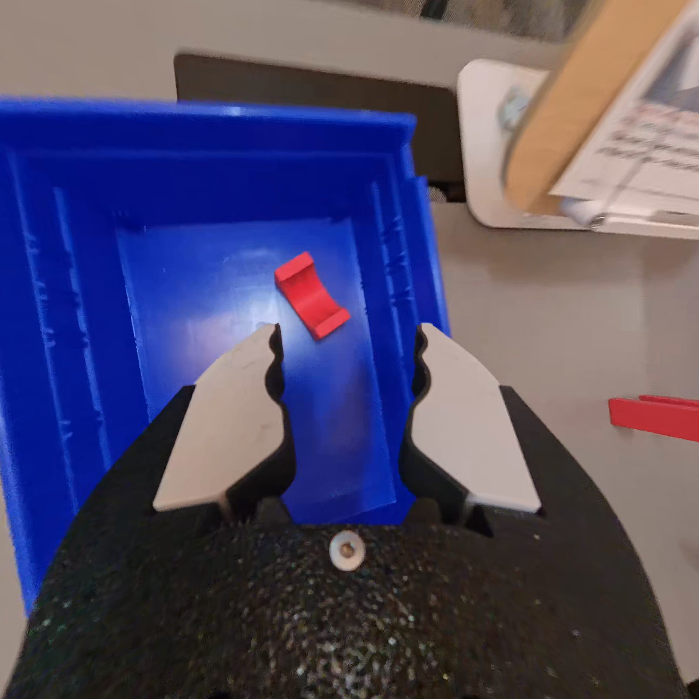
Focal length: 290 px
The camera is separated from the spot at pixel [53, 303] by 6.0in.
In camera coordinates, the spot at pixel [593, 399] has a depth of 12.9in.
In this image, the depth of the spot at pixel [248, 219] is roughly 9.4in.
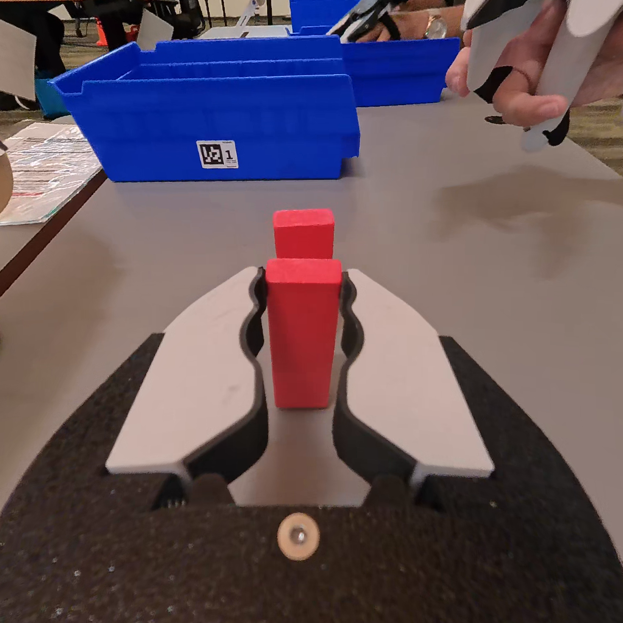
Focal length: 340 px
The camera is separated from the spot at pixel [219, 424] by 2.7in.
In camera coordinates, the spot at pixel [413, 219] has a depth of 13.0in.
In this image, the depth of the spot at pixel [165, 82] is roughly 11.8in.
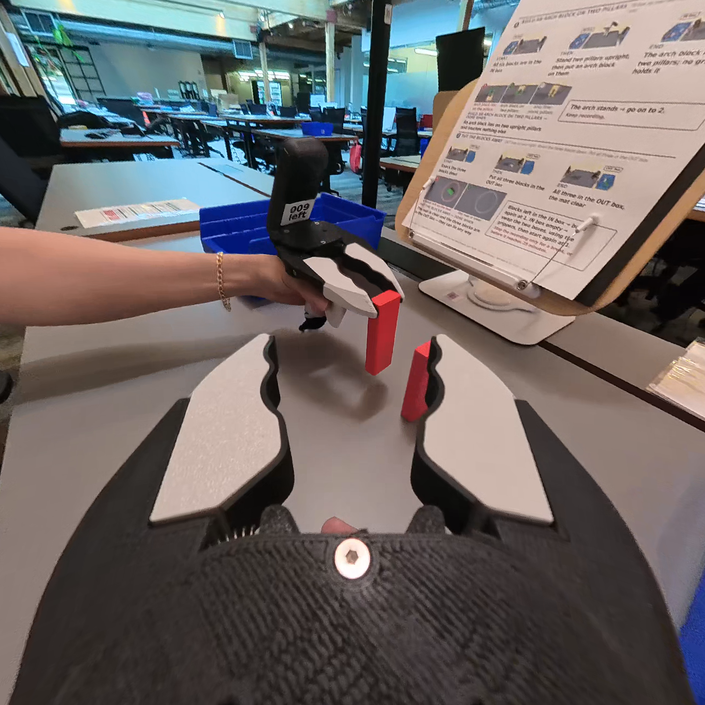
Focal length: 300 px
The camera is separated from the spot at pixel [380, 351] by 11.9in.
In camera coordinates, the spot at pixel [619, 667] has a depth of 1.6in.
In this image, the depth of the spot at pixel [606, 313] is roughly 73.1in.
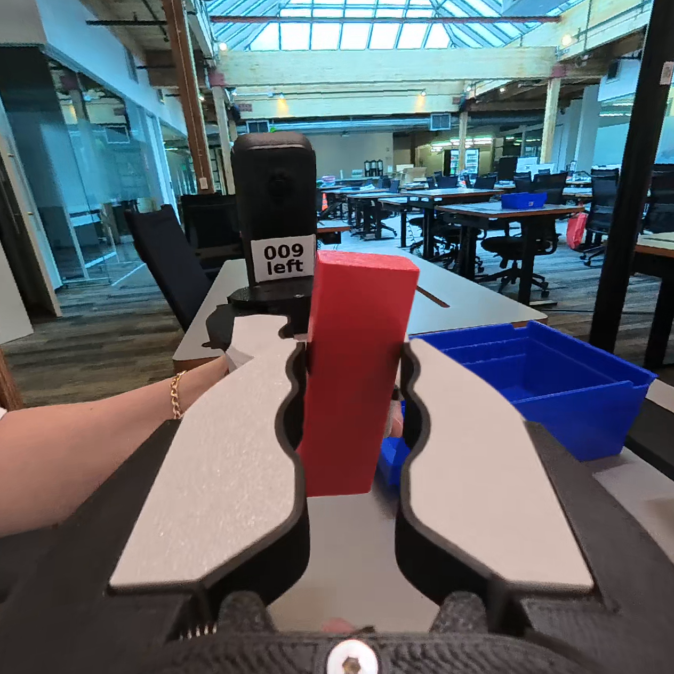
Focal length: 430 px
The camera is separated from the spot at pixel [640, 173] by 30.0in.
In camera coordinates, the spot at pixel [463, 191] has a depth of 181.9in.
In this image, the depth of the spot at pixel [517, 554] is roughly 2.5in.
